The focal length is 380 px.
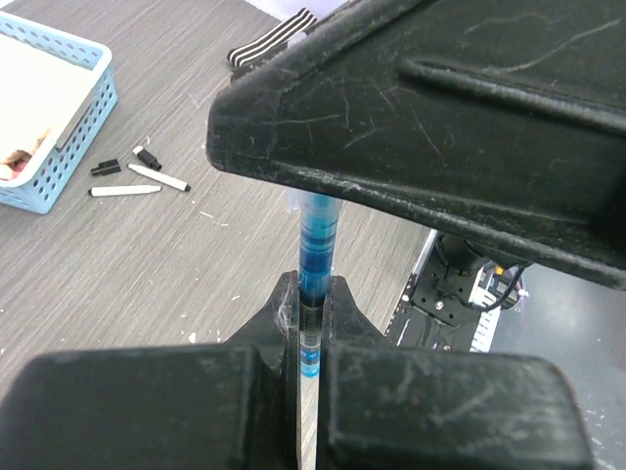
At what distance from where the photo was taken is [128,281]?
0.433m

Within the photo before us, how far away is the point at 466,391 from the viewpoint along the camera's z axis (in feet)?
0.111

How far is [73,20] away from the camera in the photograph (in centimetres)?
57.4

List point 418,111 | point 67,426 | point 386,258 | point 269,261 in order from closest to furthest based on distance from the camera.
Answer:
point 67,426 → point 418,111 → point 269,261 → point 386,258

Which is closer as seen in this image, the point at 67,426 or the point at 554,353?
the point at 67,426

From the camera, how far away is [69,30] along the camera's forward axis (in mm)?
563

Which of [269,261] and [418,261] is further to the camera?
[418,261]

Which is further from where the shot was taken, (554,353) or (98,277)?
(554,353)

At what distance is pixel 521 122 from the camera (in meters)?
0.062

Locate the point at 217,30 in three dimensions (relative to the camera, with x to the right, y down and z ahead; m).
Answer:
(-0.156, -0.336, 0.621)

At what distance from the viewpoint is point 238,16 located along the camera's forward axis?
0.645 metres

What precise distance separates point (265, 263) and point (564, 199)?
1.381 ft

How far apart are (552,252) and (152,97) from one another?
58.4 centimetres

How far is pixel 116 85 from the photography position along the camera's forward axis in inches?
21.20

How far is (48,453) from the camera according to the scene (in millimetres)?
32

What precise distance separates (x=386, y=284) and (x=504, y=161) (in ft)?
1.443

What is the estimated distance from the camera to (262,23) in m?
0.648

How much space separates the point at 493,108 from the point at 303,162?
1.26 inches

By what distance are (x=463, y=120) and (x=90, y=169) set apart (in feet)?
1.697

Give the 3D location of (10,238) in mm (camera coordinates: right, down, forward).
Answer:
(-341, 2, 426)

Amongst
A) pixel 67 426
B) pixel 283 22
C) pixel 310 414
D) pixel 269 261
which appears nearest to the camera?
pixel 67 426

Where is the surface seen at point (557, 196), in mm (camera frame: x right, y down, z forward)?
(43, -7, 67)
